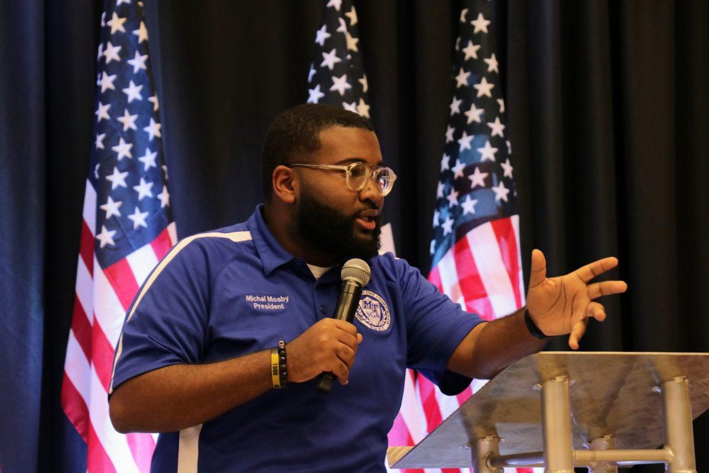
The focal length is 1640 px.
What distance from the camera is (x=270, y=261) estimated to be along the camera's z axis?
450 cm

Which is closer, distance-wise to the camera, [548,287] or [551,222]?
[548,287]

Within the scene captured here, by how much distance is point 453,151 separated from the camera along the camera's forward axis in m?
7.65

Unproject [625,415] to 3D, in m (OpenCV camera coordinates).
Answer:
(0.62, 0.41, 3.77)

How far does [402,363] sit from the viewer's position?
181 inches

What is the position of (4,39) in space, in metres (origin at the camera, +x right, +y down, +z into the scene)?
(-1.38, -0.78, 6.48)

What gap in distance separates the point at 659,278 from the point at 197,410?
4.46 metres

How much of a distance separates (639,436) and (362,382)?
0.73 metres

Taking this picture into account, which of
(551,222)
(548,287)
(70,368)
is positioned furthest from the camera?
(551,222)

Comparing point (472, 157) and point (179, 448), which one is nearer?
point (179, 448)

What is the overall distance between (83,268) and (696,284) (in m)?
3.37

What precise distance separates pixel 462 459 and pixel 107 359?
2.16 meters

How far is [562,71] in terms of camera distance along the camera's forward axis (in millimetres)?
8437

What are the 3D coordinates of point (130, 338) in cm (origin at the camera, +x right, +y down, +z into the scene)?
(-54, 25, 399)

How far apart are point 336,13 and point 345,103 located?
48 centimetres

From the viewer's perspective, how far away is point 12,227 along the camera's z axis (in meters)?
6.30

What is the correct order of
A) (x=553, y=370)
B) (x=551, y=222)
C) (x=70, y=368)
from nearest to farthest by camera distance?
(x=553, y=370), (x=70, y=368), (x=551, y=222)

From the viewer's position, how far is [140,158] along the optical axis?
666 centimetres

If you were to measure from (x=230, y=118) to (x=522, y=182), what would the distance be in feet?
5.07

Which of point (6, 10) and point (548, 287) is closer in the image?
point (548, 287)

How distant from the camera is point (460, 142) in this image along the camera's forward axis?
7.55 m

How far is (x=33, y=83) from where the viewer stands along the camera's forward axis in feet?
21.4

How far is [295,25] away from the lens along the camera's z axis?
773 cm
